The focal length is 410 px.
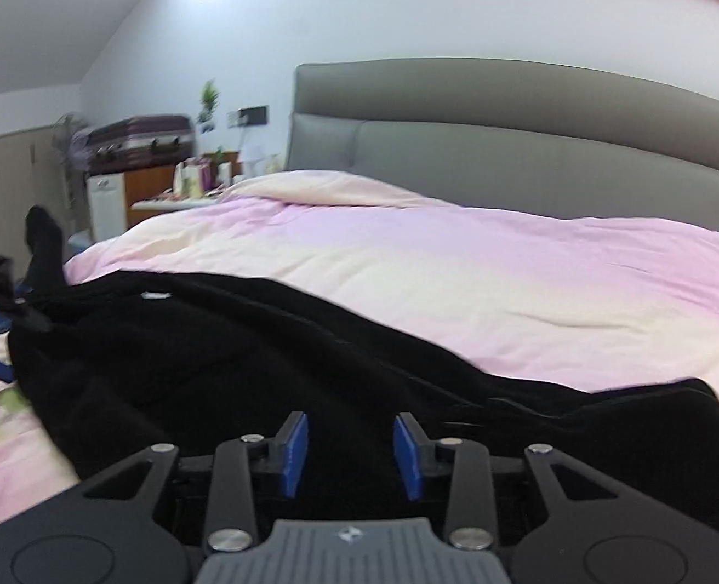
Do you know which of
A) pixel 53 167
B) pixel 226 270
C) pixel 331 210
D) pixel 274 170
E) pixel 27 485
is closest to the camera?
pixel 27 485

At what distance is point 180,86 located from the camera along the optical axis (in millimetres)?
1985

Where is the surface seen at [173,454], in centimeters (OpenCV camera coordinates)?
(-4.0, 3.4, 7.7)

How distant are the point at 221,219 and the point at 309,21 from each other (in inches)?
47.17

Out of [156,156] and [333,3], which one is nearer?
[333,3]

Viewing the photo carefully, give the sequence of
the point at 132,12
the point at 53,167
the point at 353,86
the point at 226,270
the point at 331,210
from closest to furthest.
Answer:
the point at 226,270, the point at 331,210, the point at 353,86, the point at 132,12, the point at 53,167

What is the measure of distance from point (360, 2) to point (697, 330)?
158.8 cm

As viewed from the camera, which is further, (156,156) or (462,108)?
(156,156)

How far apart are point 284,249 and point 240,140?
1.48 m

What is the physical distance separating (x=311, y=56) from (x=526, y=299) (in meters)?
1.52

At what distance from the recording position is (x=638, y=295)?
49.8 cm

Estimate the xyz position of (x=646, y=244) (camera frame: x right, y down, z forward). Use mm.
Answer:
(542, -101, 639)

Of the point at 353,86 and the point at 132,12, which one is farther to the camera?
the point at 132,12

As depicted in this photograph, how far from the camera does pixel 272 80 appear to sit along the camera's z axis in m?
1.68

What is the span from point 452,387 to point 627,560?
10.14 inches

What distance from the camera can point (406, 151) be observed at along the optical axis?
47.89 inches

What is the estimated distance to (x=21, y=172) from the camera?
2.25 meters

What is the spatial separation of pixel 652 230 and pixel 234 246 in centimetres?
79.3

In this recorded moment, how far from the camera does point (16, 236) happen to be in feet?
7.54

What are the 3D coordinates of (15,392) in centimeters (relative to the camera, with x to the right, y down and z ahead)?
(-31.2, 8.3, 26.7)

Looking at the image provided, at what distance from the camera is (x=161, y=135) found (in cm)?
184.2

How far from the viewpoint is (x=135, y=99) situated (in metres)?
2.20

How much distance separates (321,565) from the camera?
48 mm
